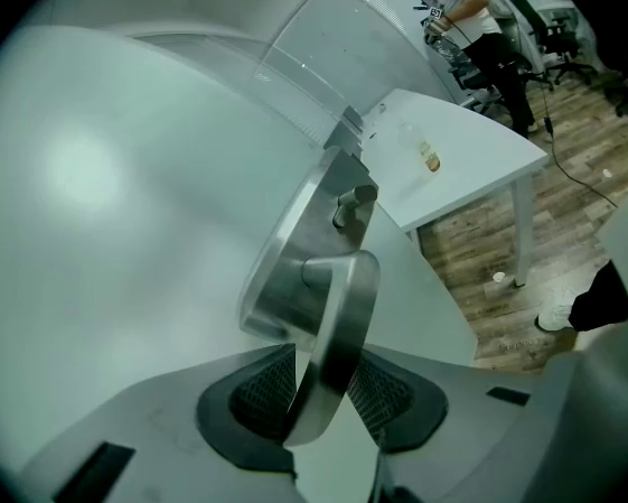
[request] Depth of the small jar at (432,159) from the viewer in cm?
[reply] It's about 38.4 centimetres away.
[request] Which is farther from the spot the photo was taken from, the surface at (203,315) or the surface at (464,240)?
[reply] Probably the surface at (464,240).
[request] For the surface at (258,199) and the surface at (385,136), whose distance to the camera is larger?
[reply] The surface at (385,136) is further.
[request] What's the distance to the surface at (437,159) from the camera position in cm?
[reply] Maybe 38.3 centimetres.
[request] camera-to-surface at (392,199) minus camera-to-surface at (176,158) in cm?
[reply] The surface at (392,199) is 21.6 centimetres farther back.
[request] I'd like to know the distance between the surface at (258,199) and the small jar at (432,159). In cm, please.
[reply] Straight line: 49.1 centimetres.
